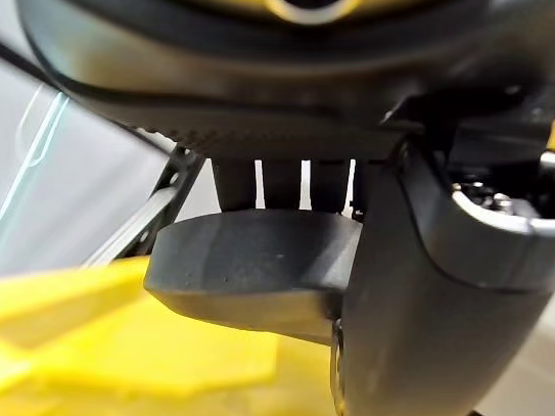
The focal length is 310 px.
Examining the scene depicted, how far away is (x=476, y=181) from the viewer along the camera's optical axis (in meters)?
0.056

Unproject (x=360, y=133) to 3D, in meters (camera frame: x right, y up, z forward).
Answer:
(0.017, 0.015, 0.062)

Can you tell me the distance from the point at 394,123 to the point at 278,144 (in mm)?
27

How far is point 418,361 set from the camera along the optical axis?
68 millimetres

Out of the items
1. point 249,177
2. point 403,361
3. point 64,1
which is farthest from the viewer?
point 249,177

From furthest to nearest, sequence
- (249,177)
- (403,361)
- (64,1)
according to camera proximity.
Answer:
1. (249,177)
2. (403,361)
3. (64,1)

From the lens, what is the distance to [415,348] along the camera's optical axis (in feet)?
0.217

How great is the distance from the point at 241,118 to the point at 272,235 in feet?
0.176

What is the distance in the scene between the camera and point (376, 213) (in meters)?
0.068

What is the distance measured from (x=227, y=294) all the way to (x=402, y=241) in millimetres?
61

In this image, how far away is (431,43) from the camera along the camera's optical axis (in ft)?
0.146

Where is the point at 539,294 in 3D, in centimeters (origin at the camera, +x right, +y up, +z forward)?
(4.8, -1.6, 5.3)

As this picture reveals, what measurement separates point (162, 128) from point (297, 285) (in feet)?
0.189

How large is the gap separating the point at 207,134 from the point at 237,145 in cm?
1.0

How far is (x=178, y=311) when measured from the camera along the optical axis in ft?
0.381

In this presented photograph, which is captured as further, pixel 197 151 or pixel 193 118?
pixel 197 151

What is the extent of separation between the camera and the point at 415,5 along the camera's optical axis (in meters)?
0.043

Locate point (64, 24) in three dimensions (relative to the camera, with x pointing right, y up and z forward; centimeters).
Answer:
(-3.3, 2.9, 5.3)

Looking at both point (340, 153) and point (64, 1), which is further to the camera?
point (340, 153)

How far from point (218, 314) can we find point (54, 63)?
80mm

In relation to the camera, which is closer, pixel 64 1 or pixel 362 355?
pixel 64 1

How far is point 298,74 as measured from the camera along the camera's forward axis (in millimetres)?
50

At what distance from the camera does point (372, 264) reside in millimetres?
70
